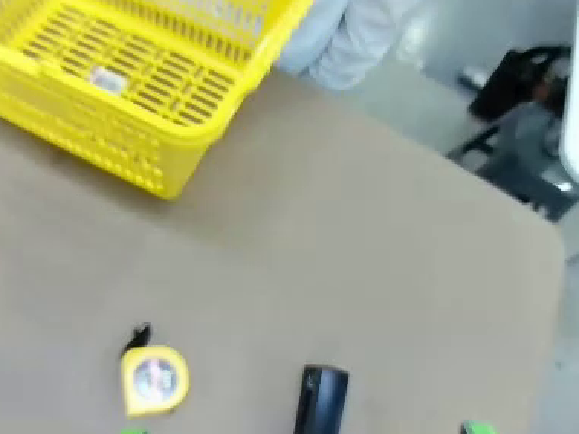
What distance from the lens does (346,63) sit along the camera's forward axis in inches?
30.73

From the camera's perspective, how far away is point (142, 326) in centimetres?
51.1

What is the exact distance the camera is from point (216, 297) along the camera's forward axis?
530mm

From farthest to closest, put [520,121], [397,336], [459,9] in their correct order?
[459,9]
[520,121]
[397,336]

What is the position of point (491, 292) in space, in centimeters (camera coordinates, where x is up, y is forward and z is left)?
(-7.7, 55.5, -21.2)

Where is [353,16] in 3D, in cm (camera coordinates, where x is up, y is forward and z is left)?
(26.8, 70.8, -8.4)

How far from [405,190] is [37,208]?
1.284ft

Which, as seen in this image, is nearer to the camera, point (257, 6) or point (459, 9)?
point (257, 6)

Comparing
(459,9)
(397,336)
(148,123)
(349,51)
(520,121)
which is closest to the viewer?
(148,123)

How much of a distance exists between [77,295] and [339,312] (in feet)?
0.850

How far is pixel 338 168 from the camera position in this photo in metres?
0.591

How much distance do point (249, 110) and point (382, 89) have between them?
1298 millimetres

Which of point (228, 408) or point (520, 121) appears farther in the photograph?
point (520, 121)

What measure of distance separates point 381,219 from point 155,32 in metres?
0.341

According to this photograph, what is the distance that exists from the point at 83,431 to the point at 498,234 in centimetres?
47.2

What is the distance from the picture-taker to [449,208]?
0.585 meters

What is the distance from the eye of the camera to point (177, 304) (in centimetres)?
52.4

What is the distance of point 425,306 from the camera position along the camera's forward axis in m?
0.544

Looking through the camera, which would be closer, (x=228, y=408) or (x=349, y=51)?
(x=228, y=408)

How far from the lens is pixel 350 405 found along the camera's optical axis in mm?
501

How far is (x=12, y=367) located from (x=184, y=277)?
0.194 meters

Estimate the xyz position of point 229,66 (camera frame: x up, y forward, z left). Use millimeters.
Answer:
(173, 623, 68)

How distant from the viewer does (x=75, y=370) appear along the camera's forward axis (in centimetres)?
49.0
